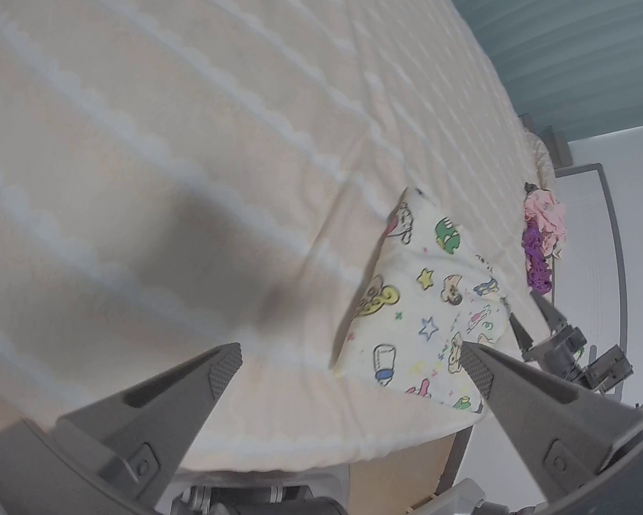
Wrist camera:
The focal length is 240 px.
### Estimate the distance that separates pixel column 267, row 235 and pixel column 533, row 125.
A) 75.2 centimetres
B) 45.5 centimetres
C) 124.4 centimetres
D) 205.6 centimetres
D

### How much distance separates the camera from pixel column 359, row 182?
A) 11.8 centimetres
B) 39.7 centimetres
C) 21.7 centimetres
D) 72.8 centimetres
C

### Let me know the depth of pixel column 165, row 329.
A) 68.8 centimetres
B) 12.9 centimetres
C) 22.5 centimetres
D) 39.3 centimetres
B

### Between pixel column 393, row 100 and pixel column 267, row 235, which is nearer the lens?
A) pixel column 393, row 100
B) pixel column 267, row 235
B

